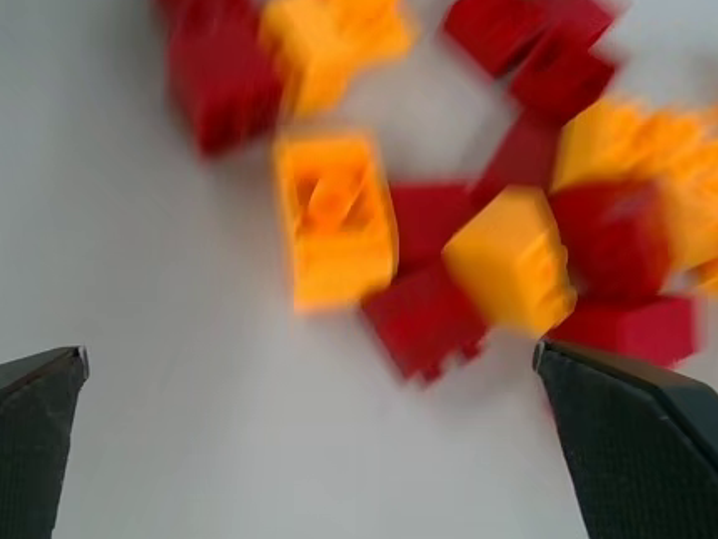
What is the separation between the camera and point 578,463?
9.4cm

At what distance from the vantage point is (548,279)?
0.616 ft

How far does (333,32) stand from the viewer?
207 mm

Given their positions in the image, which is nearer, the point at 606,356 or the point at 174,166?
the point at 606,356

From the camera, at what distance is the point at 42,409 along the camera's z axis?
0.080 meters

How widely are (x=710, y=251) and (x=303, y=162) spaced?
5.14 inches

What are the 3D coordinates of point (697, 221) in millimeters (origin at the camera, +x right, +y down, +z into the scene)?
(101, -14, 211)

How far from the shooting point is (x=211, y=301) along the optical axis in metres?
0.198

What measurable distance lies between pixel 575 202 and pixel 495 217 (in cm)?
2.9

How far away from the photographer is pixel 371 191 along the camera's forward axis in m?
0.192

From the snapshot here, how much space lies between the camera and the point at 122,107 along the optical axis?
0.215 m

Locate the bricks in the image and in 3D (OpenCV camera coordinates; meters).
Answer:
(431, 216), at (0.021, -0.016, 0.203)

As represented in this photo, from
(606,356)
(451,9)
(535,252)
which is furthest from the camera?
(451,9)

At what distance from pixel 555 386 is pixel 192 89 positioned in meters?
0.138

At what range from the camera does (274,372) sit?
0.639 ft

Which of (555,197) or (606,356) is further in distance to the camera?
(555,197)

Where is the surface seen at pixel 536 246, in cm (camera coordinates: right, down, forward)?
(4.7, -0.6, 18.5)
